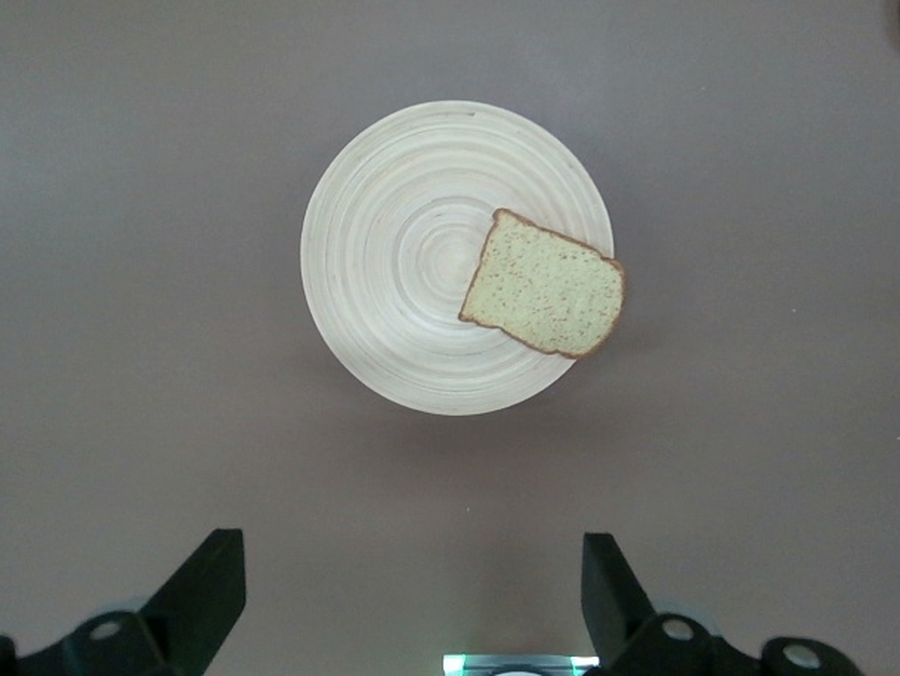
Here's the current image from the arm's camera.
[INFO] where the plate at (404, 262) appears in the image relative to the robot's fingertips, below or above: above
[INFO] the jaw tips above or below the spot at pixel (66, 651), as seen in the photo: above
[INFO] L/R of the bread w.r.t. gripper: right
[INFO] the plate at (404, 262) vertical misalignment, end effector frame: 9.1 centimetres up
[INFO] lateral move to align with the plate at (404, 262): 3.9 centimetres left
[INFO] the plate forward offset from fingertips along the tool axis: 42.1 centimetres
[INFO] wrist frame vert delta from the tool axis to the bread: 6.9 centimetres up
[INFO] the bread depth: 53.5 centimetres
